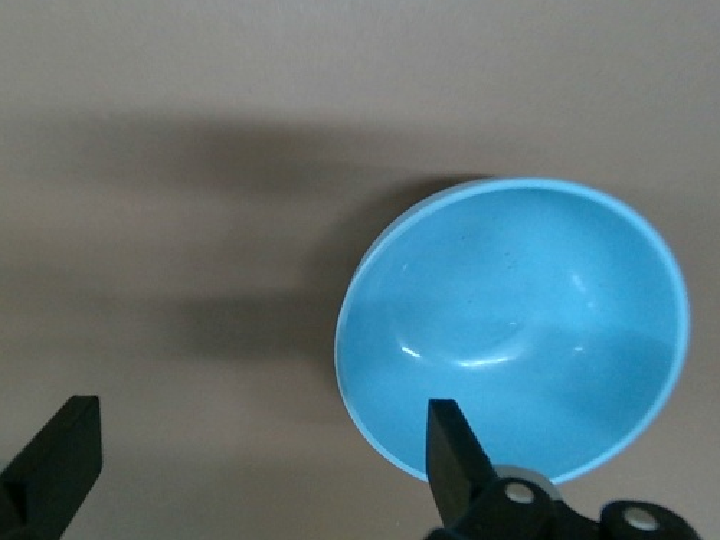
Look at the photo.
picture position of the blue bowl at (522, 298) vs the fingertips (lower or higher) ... higher
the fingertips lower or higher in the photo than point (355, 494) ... higher
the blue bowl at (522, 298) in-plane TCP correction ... right by 11 centimetres, up by 1 centimetre
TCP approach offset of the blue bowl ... 9 centimetres
